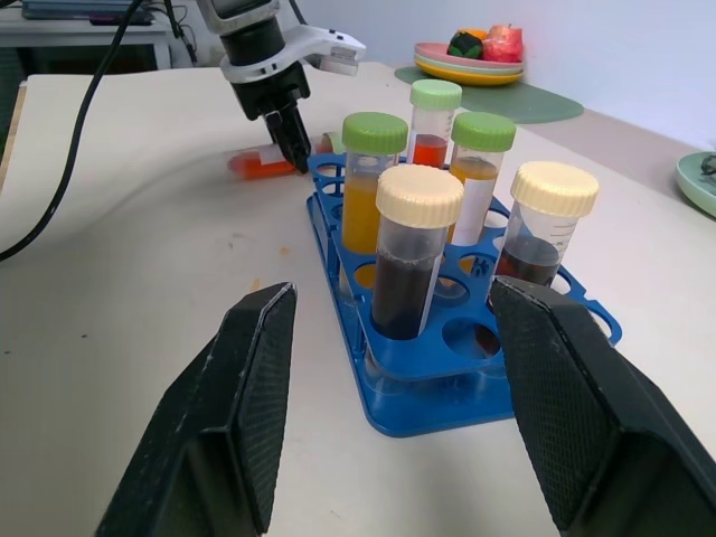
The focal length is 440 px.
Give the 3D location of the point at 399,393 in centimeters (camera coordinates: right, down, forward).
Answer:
(2.5, 6.5, 23.0)

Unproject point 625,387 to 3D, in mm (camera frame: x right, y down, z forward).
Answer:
(39, 17, 62)

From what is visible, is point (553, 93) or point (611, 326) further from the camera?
point (553, 93)

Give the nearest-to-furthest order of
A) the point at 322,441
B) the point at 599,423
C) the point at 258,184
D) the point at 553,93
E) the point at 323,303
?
1. the point at 599,423
2. the point at 322,441
3. the point at 323,303
4. the point at 258,184
5. the point at 553,93

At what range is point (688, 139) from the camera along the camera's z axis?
59.2cm

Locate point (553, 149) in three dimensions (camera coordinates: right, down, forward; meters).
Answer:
(0.261, -0.155, 0.567)

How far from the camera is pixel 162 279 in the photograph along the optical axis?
1.016ft

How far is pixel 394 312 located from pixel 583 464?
13.9 cm

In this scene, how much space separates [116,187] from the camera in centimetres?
40.9

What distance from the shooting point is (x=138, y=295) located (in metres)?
0.294

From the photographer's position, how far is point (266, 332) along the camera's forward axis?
0.250 ft

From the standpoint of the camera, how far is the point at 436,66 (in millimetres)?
793

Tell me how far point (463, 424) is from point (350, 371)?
0.224 feet

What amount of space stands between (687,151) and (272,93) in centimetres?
55.4

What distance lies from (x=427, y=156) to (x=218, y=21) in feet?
0.580

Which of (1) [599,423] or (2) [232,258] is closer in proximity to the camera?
(1) [599,423]

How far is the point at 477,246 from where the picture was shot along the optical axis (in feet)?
0.861

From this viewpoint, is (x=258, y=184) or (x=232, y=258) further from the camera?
(x=258, y=184)

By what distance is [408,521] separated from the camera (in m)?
0.185

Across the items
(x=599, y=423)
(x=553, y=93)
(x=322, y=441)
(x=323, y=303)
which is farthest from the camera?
(x=553, y=93)

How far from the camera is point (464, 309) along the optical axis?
8.71 inches

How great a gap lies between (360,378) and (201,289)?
0.440 ft
